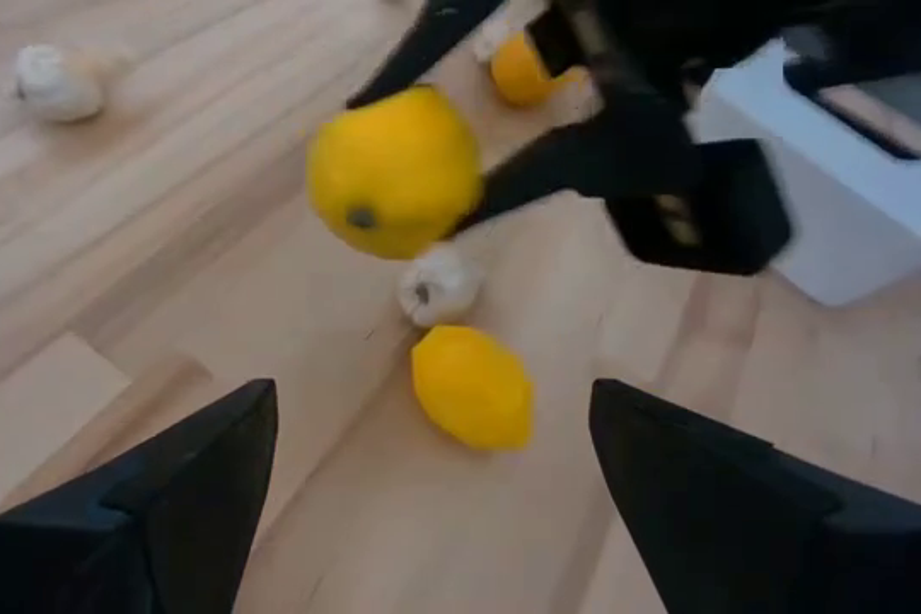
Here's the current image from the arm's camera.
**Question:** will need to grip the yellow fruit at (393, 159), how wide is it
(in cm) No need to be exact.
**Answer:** I'd say 5 cm.

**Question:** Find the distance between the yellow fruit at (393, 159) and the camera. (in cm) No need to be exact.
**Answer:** 14 cm.

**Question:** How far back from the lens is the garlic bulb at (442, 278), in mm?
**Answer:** The depth is 287 mm.

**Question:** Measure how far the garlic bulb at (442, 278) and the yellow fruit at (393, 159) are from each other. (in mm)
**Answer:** ~152 mm

